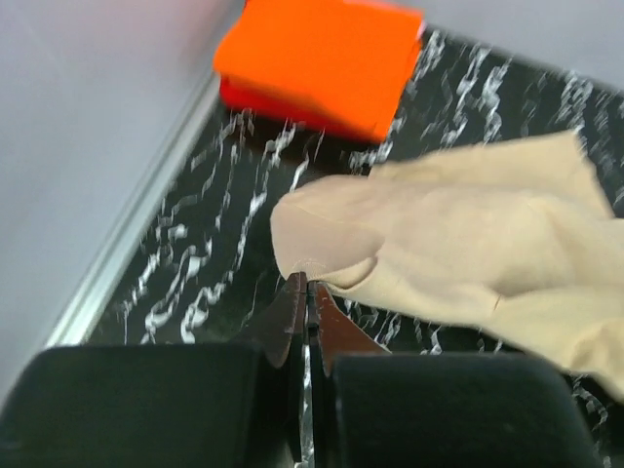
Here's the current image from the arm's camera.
Input: how far apart the surface at (293,329) and the surface at (18,347)
Give it in centimeters. No need to be exact. Leave out the unit.
Output: 46
Input: What's the distance from my viewpoint to the surface at (309,166), in centimeters? No need to be exact. Leave out the unit.
Output: 51
Input: Depth reading at the surface at (18,347), in centimeters? No need to be exact. Leave out the unit.
Output: 41
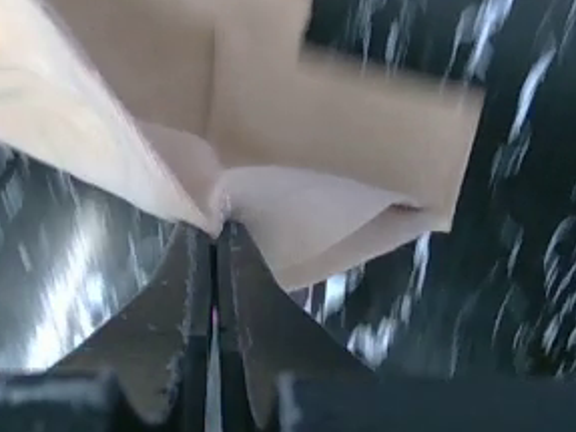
Input: how far apart the surface at (466,51) and the surface at (450,268)
Give it in centimeters. No need to be exact. Leave out the unit.
Output: 14
Input: What's the distance from my viewpoint to the surface at (480,304), in centimeters? No need to be exact. Leave out the unit.
Output: 51
Input: Depth reading at the surface at (466,51), in centimeters? No need to be exact. Leave out the unit.
Output: 52
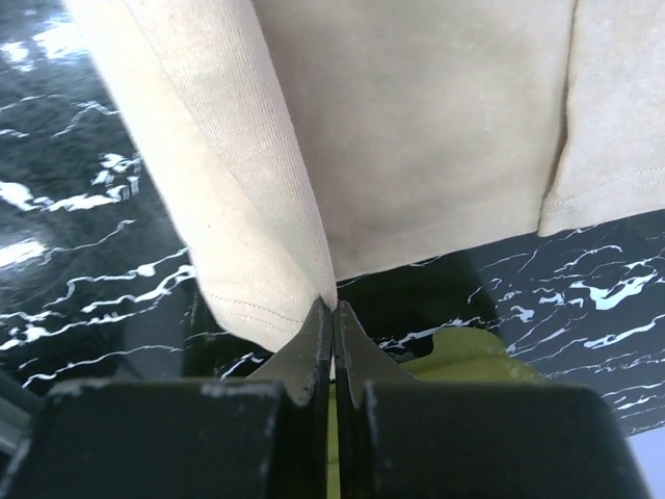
Input: how far apart the surface at (454,214) and the surface at (434,287)
Give it in centimeters. No need to be exact. Leave out the unit.
Output: 5
Input: What's the distance from my viewpoint to the surface at (434,287), in centimeters? No need to be exact. Leave out the unit.
Output: 22
Input: Depth reading at the surface at (34,117), in centimeters? No need to be exact. Leave out the unit.
Output: 14
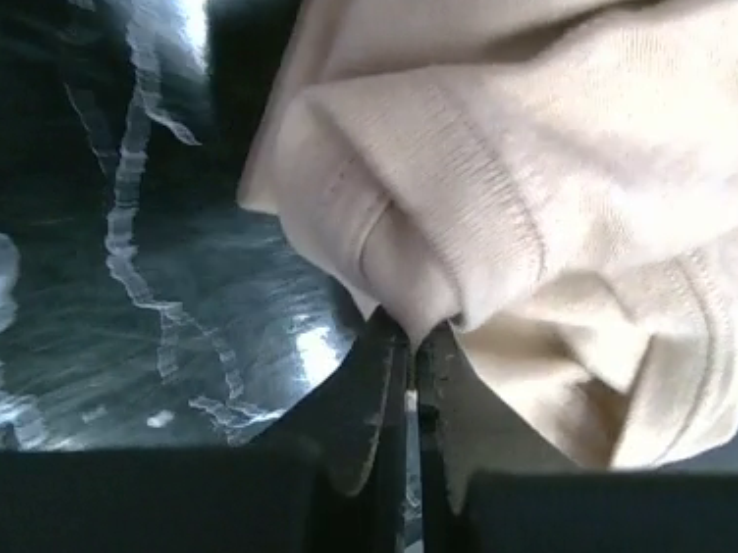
Input: how far apart the surface at (212,48) and the surface at (8,314)
Give it in centimeters. No need to be exact. Leave out the unit.
Output: 7
Input: What's the distance from my viewpoint to the surface at (501,277), in centimeters? No need to be exact. Leave out the unit.
Output: 12
Input: Depth reading at the surface at (572,193), in centimeters? No need to be exact. Leave out the unit.
Output: 12
